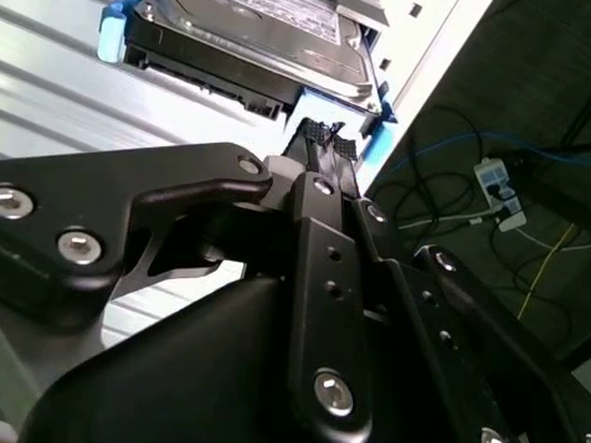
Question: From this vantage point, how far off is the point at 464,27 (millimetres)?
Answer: 309

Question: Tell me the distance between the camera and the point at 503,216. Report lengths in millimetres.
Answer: 1358

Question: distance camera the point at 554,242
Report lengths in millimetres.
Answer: 1405

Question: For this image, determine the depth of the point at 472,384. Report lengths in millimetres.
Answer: 79

